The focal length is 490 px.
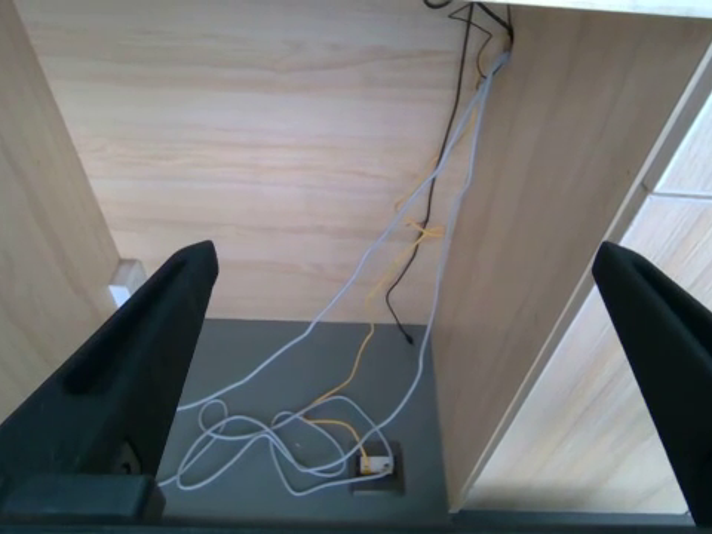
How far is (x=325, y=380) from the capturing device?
1.121 meters

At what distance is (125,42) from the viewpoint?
2.566 feet

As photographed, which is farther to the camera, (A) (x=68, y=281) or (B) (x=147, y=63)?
(A) (x=68, y=281)

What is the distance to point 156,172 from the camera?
3.096 feet

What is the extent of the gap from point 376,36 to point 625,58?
42.6 cm

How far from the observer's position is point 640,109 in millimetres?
392

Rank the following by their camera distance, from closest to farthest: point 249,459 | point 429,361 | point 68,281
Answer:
point 68,281
point 249,459
point 429,361

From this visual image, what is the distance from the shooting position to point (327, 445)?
1033 mm

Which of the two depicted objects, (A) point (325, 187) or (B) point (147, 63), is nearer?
(B) point (147, 63)

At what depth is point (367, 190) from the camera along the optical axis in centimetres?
95.2

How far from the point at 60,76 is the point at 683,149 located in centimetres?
87.8

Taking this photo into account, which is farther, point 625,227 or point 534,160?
point 534,160

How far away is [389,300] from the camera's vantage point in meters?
1.160

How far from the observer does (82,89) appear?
838mm

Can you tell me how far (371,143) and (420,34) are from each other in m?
0.197

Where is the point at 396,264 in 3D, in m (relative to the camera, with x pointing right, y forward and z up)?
(0.089, 1.084, 0.002)

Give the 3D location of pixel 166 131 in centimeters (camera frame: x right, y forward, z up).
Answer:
(-32.8, 88.4, 23.4)

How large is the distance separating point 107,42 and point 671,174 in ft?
2.595

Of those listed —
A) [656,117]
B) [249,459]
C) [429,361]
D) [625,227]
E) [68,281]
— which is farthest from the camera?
[429,361]

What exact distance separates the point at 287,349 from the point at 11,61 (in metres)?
0.731

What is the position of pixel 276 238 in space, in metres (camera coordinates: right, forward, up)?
(-0.164, 1.043, 0.057)

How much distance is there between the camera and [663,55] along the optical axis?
36.5 cm

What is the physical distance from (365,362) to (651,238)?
819mm
